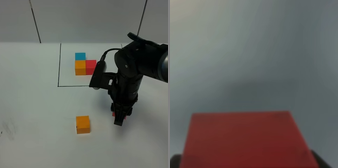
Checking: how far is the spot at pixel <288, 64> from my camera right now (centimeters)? about 19.3 centimetres
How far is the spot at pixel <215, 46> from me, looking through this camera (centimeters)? about 18.2 centimetres
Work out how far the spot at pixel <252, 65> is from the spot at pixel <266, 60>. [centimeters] about 0.9 centimetres
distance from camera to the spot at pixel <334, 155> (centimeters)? about 22.0 centimetres
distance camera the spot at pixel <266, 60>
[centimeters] about 19.0 centimetres
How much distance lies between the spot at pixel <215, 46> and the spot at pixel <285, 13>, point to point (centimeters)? about 4.4 centimetres
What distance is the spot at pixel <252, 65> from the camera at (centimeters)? about 19.0 centimetres
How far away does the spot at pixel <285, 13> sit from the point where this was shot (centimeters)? about 18.2 centimetres
